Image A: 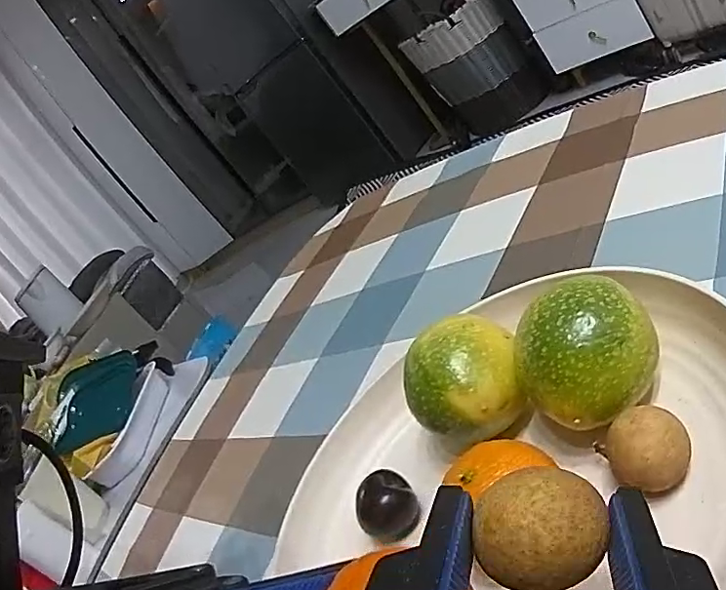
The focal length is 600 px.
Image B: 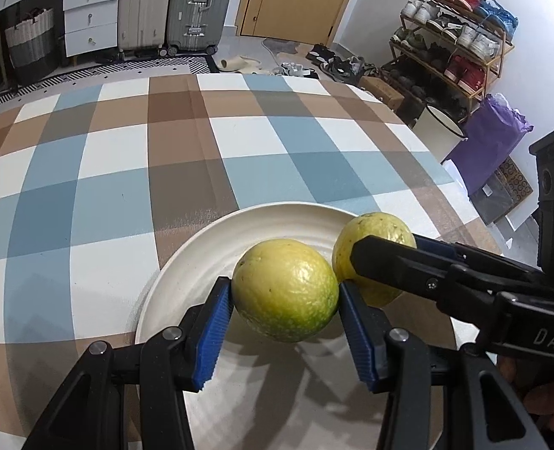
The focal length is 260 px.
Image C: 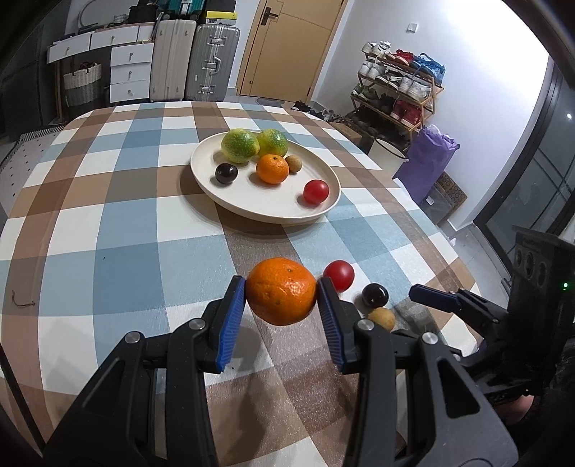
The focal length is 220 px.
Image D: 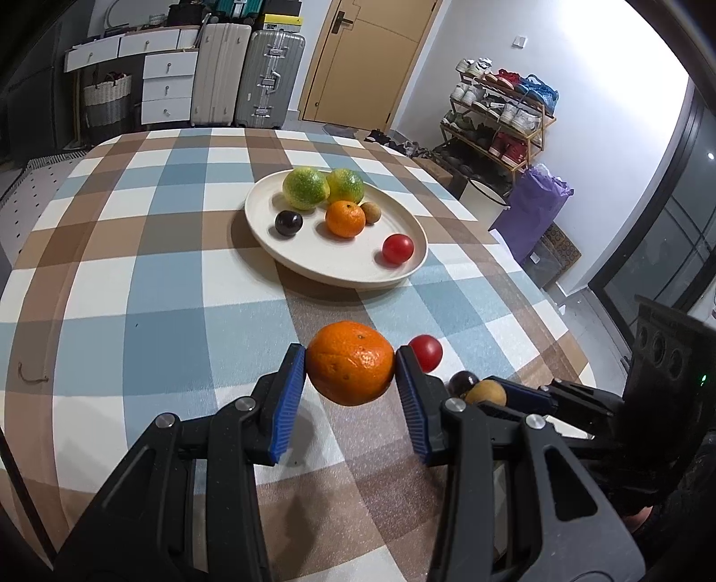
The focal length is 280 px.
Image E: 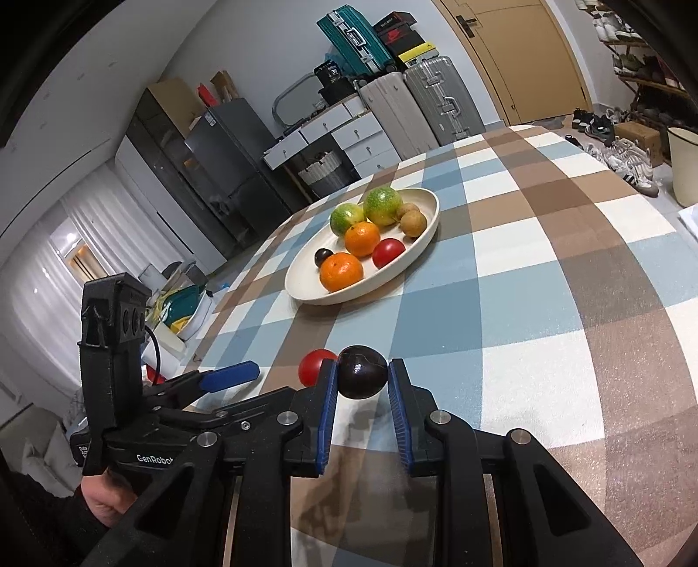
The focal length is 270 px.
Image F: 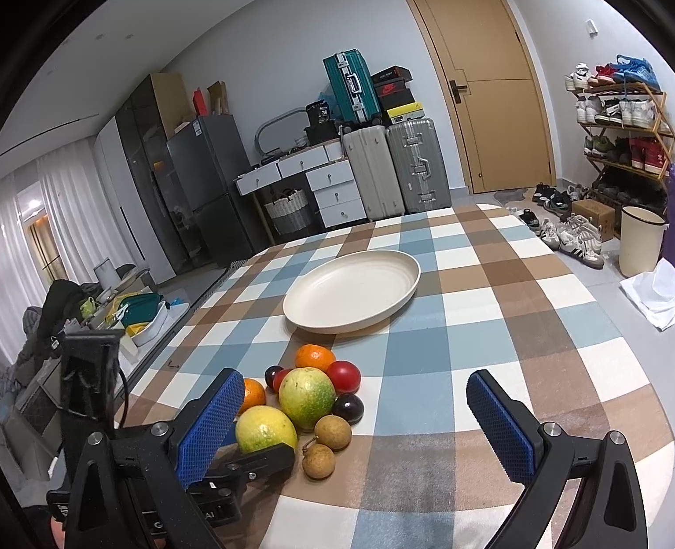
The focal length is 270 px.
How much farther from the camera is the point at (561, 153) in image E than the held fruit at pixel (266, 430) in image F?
2.7 inches
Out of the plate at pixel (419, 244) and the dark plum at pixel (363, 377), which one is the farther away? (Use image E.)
the plate
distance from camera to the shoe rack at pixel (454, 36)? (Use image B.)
around 35.4 inches
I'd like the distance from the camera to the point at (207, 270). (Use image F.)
around 115.7 inches
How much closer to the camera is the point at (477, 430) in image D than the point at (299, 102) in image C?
82.1 inches
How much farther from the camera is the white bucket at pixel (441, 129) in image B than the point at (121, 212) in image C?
33.0 inches
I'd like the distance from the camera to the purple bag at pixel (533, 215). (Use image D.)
around 50.3 inches
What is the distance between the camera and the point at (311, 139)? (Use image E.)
around 72.5 inches
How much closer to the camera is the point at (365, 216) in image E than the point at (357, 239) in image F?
11.8 inches
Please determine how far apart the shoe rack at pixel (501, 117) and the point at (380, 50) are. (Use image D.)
around 53.5 inches
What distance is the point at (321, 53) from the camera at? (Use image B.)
around 66.8 inches
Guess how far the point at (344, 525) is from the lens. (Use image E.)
around 4.5 inches
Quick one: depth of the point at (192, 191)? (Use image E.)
around 98.5 inches
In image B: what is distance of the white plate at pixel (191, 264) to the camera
around 6.2 inches
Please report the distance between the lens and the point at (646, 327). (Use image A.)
around 7.1 inches
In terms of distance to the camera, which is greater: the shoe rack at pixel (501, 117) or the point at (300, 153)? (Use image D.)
the shoe rack at pixel (501, 117)
